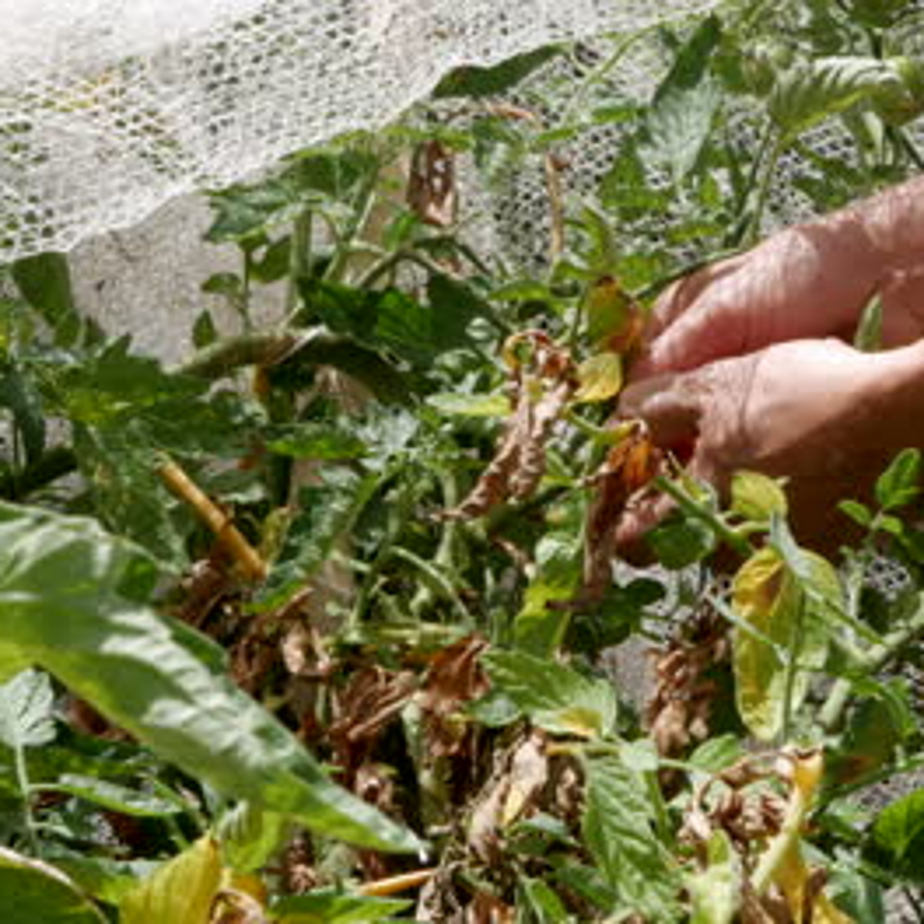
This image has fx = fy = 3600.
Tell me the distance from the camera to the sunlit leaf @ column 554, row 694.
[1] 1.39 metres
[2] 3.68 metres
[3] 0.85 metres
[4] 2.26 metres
[1]
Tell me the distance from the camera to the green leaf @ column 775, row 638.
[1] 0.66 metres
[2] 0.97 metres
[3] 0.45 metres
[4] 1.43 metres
[4]
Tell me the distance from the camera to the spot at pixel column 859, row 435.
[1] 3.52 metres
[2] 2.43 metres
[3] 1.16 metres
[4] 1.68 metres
[4]
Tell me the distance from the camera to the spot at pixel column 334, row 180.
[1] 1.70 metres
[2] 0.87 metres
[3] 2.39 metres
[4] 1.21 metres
[1]
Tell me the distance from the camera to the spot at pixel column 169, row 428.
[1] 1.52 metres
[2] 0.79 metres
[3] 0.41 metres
[1]
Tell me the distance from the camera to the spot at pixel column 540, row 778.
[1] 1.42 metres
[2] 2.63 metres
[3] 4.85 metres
[1]
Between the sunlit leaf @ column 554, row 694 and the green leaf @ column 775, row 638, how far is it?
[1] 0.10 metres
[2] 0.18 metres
[1]
